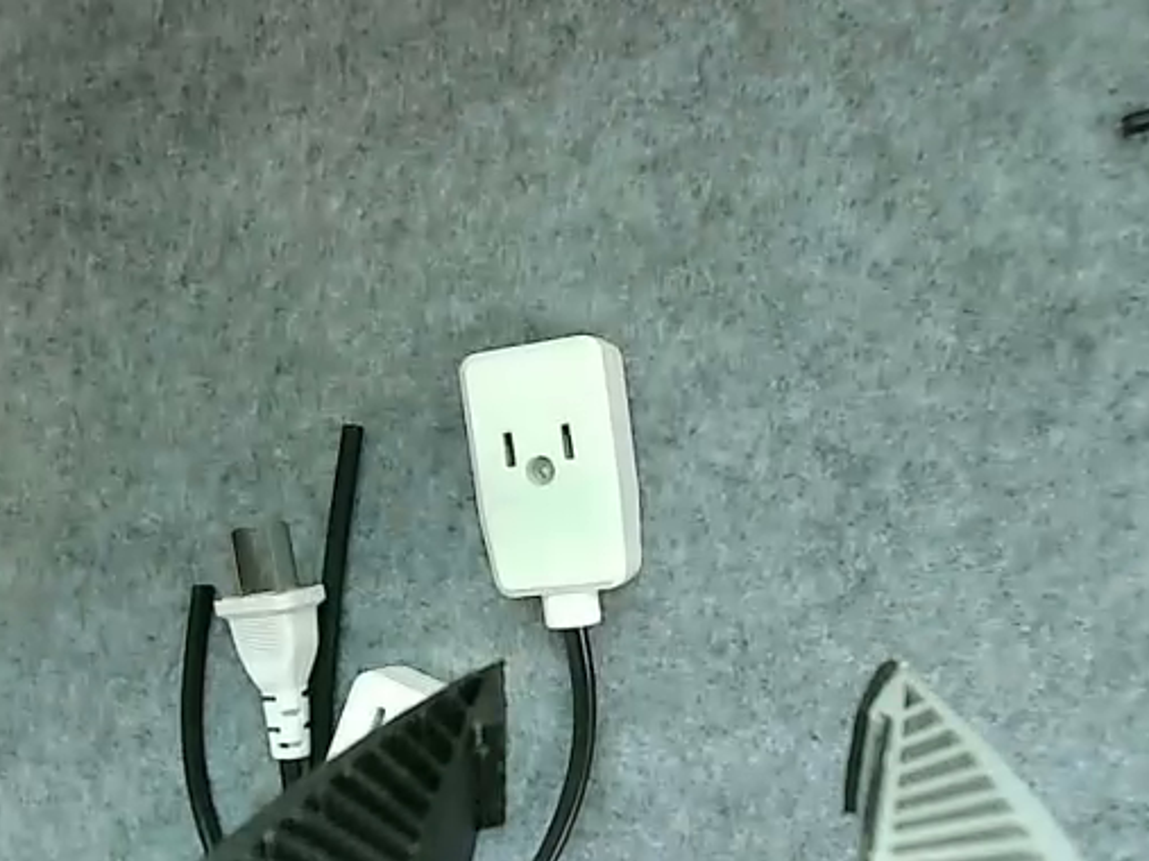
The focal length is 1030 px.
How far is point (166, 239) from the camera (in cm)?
23.7
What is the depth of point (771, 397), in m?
0.200
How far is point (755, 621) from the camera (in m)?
0.201
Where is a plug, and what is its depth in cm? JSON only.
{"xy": [545, 406], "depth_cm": 19.2}
